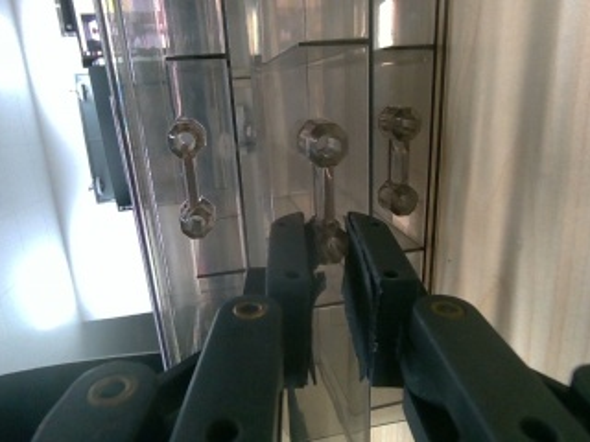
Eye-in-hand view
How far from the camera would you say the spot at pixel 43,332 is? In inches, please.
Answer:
Roughly 126 inches from the viewpoint.
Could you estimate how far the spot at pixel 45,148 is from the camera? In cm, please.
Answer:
About 323 centimetres from the camera.
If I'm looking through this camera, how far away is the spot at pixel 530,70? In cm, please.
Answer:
About 10 centimetres from the camera.
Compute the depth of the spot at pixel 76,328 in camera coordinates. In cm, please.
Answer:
Depth: 362 centimetres.
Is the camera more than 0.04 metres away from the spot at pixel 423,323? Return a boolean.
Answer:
True
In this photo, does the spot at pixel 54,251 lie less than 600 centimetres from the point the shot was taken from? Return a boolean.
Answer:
True
